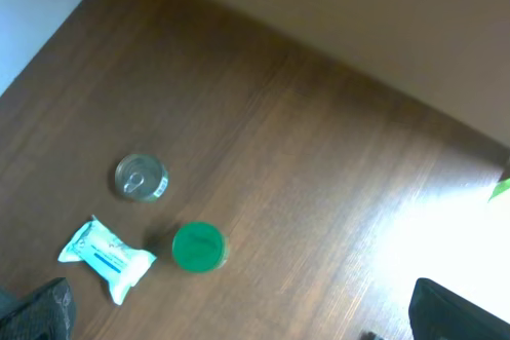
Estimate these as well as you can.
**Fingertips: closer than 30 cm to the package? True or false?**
false

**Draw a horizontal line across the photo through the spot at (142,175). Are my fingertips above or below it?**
Below.

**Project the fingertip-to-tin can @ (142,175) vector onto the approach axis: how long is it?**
Roughly 39.5 cm.

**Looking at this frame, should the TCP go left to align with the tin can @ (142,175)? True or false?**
true

